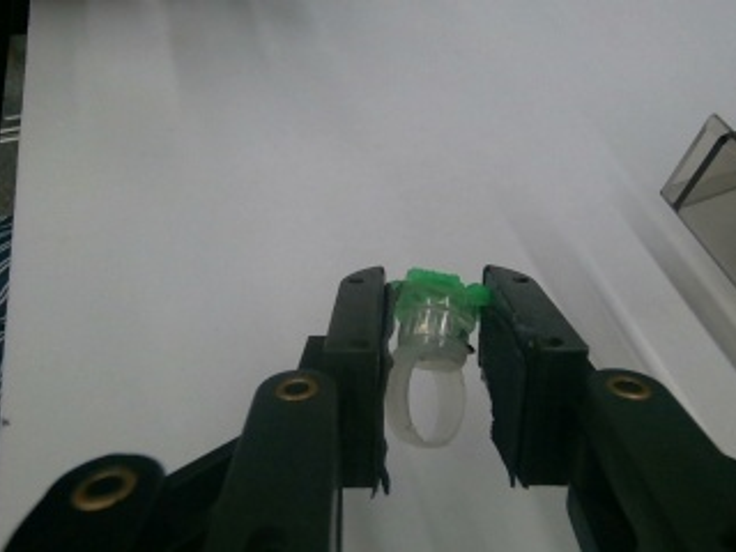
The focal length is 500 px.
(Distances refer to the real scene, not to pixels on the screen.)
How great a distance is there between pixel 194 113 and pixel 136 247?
6.6 cm

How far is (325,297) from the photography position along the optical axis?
0.161m

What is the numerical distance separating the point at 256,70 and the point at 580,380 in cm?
20.1

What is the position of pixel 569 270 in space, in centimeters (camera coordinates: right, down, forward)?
(6.8, -0.2, 16.6)

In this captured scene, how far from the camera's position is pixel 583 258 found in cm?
16.8

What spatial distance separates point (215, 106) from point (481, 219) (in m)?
0.119

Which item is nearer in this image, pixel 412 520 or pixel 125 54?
pixel 412 520

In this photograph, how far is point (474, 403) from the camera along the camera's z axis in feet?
0.436

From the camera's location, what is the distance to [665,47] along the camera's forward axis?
0.232 meters

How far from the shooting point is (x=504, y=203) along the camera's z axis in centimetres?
18.1

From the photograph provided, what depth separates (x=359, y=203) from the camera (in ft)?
0.597

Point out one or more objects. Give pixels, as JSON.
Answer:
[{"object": "small toy ring", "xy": [431, 334]}]

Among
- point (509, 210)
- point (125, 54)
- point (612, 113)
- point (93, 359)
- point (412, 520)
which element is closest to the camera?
point (412, 520)

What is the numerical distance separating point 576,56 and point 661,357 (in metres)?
0.151

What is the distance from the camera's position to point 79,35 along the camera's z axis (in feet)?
0.772

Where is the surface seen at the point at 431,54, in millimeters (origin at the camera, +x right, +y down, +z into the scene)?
(29, -102, 229)

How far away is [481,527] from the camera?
126 millimetres

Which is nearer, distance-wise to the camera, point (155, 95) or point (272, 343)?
point (272, 343)
